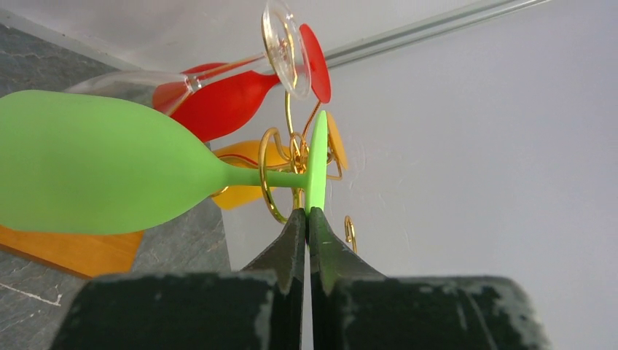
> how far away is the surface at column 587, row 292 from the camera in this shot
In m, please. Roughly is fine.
Approx. 0.53 m.
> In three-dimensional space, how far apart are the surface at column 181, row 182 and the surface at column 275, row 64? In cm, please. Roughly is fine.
Approx. 10 cm.
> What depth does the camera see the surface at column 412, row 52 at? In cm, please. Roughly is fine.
Approx. 63 cm.
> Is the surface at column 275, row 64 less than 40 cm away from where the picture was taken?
Yes.
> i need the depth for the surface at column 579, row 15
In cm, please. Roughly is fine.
Approx. 55 cm.
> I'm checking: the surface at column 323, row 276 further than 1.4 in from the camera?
Yes.
